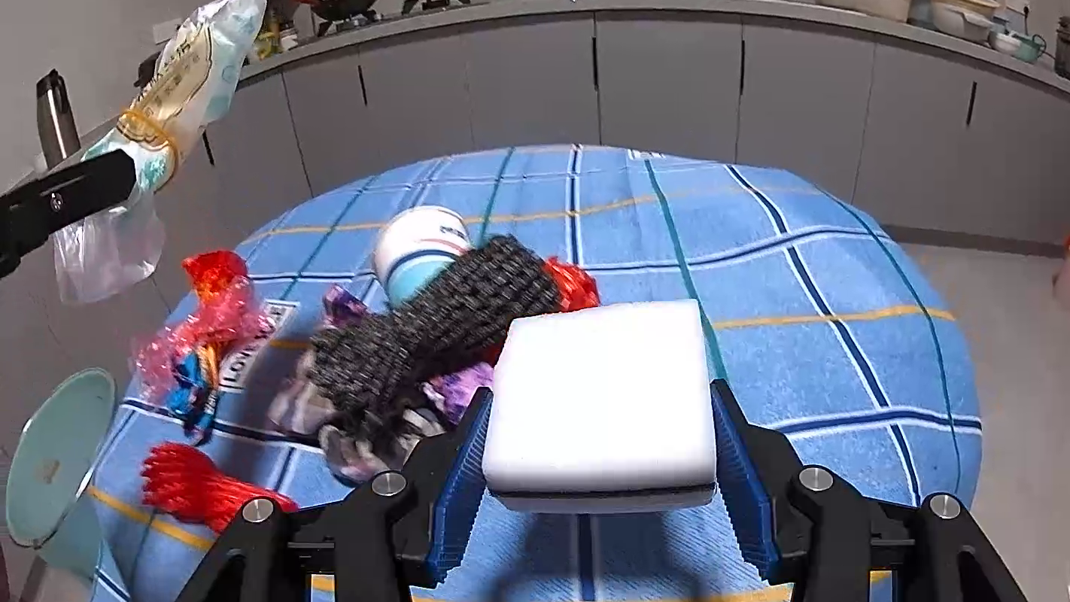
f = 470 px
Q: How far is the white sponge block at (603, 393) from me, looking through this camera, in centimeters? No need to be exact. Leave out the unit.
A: 11
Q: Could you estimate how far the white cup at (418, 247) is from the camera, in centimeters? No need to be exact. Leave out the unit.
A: 26
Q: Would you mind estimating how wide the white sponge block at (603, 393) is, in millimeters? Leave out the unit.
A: 54
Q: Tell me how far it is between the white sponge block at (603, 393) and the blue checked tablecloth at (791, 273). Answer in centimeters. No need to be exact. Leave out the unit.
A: 23
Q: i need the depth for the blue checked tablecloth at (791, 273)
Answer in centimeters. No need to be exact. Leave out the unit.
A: 30
